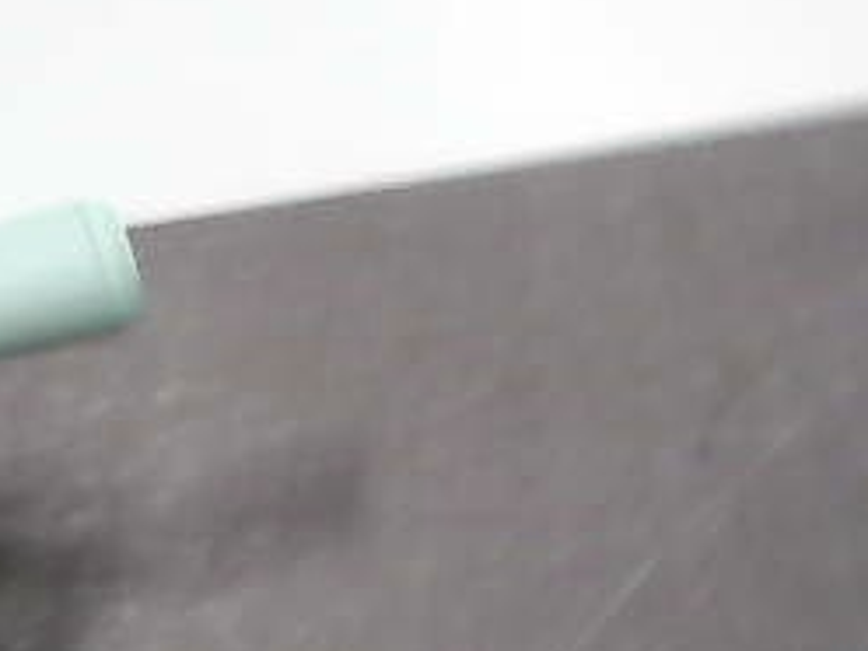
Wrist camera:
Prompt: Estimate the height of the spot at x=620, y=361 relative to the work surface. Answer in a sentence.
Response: Its height is 0.0 cm.

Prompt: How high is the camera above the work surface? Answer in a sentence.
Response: The camera is at 22.6 cm.

